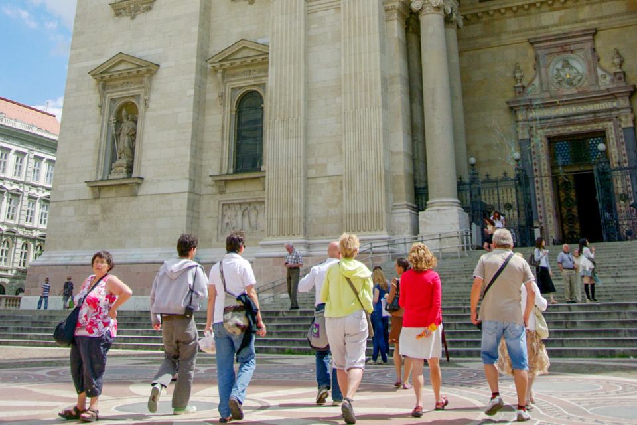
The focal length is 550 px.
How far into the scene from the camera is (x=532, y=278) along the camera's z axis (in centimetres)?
540

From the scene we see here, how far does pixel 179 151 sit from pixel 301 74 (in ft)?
19.3

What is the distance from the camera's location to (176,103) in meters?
22.1

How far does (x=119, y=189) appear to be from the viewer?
22.4 m

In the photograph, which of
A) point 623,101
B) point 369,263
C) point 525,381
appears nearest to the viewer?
point 525,381

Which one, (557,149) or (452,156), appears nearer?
(452,156)

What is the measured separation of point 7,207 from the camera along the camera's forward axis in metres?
51.7

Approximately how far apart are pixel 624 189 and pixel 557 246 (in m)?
3.83

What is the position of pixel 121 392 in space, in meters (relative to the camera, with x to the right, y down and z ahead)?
(-2.51, 2.29, 7.01)

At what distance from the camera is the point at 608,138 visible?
68.9 ft

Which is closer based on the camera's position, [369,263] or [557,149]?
[369,263]

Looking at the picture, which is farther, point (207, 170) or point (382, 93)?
point (207, 170)

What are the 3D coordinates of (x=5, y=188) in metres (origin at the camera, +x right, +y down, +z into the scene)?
(-29.17, -2.20, 51.16)

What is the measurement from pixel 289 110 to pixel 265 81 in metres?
3.18

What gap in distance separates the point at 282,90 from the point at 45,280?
39.6 ft

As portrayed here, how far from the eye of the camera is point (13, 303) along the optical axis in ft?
82.0

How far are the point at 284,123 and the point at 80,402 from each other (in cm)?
1475

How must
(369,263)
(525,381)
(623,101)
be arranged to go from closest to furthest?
(525,381) → (369,263) → (623,101)

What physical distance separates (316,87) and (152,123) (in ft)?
24.2

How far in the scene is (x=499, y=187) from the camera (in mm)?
20188

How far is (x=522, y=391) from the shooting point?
507 centimetres

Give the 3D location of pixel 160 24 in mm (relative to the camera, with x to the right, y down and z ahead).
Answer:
(-6715, -7987, 23375)

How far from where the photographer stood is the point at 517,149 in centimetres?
2198
